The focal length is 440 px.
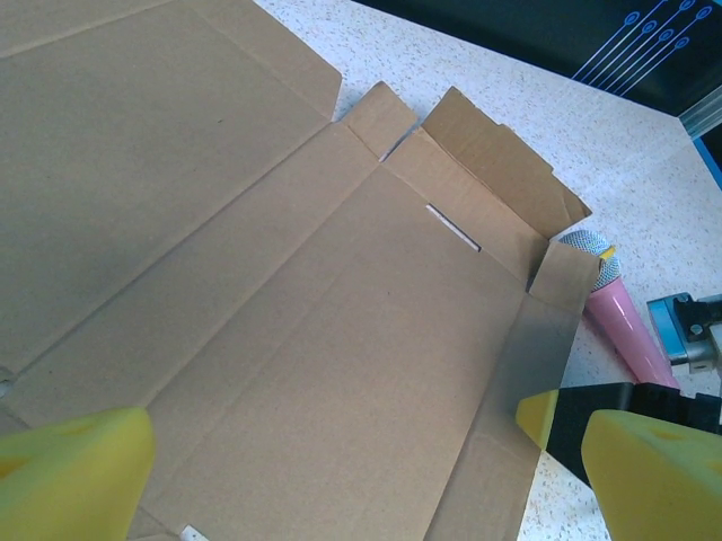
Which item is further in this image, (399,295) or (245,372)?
(399,295)

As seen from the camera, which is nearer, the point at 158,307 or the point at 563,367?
the point at 158,307

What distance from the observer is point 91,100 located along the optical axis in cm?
27.6

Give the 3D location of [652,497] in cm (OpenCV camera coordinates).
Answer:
(4.8, 3.8, 7.2)

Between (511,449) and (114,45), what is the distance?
387 millimetres

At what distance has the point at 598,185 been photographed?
0.502 meters

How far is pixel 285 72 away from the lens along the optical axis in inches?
14.30

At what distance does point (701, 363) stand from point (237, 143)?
32.1cm

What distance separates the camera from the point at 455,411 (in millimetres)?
287

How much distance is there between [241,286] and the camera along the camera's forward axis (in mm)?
263

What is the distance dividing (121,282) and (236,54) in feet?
0.699

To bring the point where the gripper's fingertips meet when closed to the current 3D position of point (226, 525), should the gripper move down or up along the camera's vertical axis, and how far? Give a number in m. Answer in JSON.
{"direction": "down", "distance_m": 0.087}

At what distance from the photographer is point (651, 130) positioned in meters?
0.642

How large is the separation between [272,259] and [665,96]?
73.6 cm

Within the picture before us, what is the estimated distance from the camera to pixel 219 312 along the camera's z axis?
25.1 cm

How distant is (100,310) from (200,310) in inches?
1.93

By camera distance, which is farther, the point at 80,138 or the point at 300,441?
the point at 80,138

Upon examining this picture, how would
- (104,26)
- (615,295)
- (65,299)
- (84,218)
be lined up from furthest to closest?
1. (615,295)
2. (104,26)
3. (84,218)
4. (65,299)

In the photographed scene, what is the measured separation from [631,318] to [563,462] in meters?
0.181

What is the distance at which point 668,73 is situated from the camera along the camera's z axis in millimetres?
651

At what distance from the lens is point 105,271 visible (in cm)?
23.4

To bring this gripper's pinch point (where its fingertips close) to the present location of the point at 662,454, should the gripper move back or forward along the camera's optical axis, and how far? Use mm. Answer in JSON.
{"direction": "back", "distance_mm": 23}

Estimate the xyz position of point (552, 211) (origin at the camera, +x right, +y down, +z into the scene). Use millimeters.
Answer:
(167, -51, 383)

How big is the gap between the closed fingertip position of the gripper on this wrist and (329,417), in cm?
16.7

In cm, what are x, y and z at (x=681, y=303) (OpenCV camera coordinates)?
(18.8, 2.0, 25.4)

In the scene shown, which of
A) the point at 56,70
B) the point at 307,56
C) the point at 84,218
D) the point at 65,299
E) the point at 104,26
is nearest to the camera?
the point at 65,299

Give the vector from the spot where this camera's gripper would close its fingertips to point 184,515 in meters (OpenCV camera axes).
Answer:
(-0.083, 0.080, 0.108)
